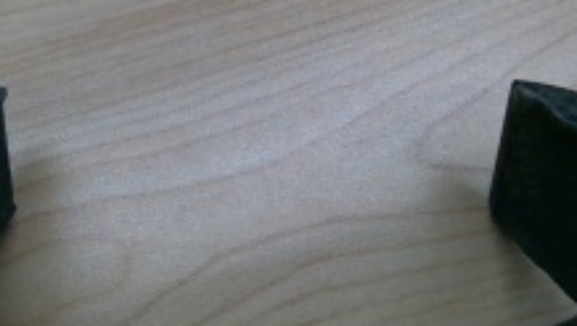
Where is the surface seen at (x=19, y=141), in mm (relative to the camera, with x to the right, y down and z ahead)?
(-50, -4, 102)

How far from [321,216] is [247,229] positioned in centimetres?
1.3

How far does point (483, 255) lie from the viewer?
0.351 ft

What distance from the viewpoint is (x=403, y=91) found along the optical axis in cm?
11.5

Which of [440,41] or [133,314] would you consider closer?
[133,314]

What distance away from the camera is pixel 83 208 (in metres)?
0.099

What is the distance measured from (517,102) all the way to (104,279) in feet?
0.233

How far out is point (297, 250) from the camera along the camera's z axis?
0.336 ft

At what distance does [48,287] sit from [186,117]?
3.9 centimetres

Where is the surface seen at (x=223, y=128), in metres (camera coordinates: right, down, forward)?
(-0.012, -0.006, 0.108)

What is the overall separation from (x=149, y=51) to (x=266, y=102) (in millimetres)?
25

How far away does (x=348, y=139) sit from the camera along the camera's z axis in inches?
4.34

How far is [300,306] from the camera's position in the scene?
0.327 ft

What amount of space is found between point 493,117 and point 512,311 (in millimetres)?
35

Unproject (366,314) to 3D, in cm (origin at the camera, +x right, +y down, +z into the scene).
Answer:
(1.2, 2.4, 10.1)

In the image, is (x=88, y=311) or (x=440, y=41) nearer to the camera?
(x=88, y=311)

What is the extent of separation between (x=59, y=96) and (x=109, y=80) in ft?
0.033

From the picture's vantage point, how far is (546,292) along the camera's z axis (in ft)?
0.348

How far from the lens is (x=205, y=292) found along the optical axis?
9.8 centimetres

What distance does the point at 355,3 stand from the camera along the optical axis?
0.120m
